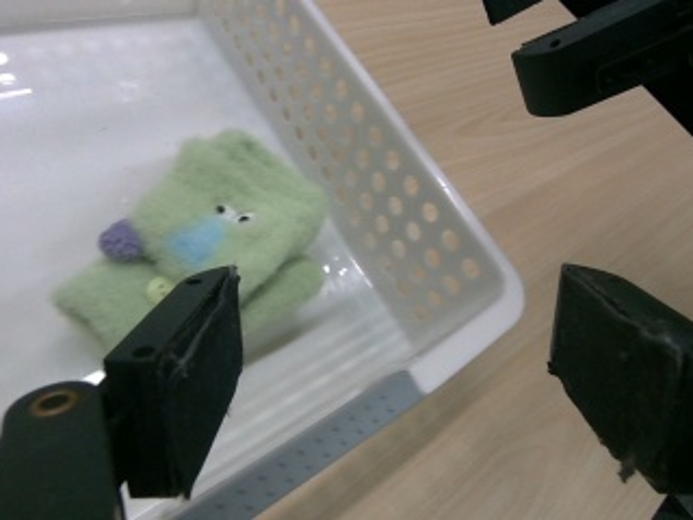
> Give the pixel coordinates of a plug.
not in the image
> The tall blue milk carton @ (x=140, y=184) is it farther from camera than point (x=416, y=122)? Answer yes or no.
not found
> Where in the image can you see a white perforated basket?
(x=412, y=232)
